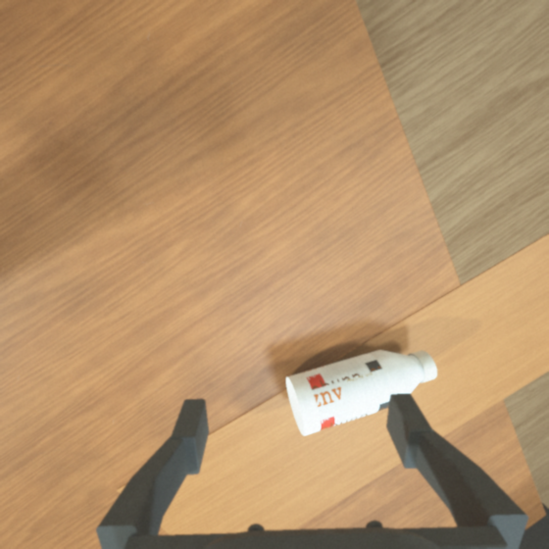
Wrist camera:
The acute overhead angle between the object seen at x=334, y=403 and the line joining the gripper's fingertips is 7°.
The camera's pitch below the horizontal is 66°.
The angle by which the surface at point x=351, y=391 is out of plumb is 52°.
